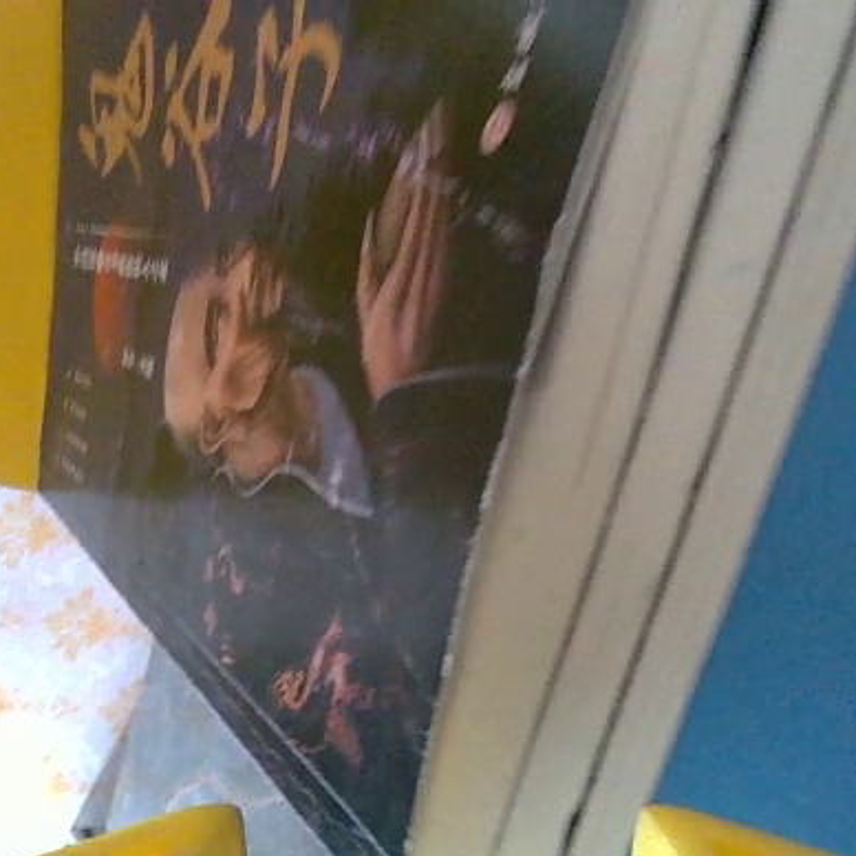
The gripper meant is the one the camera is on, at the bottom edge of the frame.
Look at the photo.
Distance from the claw tips to the dark bearded-man paperback at (314, 188) is estimated at 99 mm.
